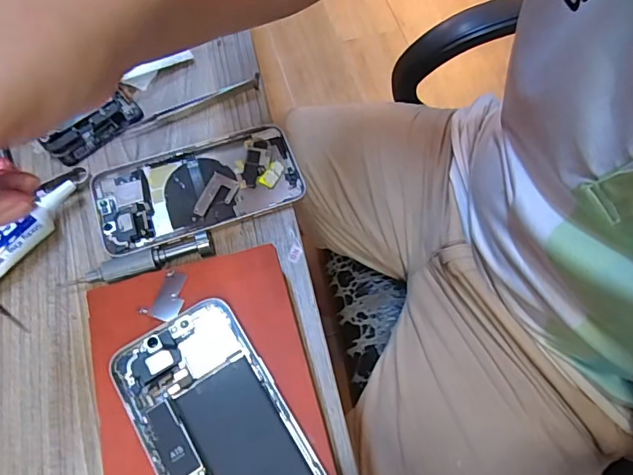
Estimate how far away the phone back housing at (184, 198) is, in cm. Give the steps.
Edges: (97, 217), (294, 159)
Real size across the line of sight ≈ 15.1 cm
Apparent size = sqrt((294 - 97)^2 + (217 - 159)^2) = 205 px
Focal length ≈ 480 px
Distance = focal length * real size / apparent size = 480 * 15.1 / 205 = 35.4 cm
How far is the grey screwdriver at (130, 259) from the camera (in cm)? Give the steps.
Edges: (59, 286), (213, 243)
Real size across the line of sight ≈ 10.8 cm
Apparent size = sqrt((213 - 59)^2 + (286 - 243)^2) = 160 px
Distance = focal length * real size / apparent size = 480 * 10.8 / 160 = 32.4 cm
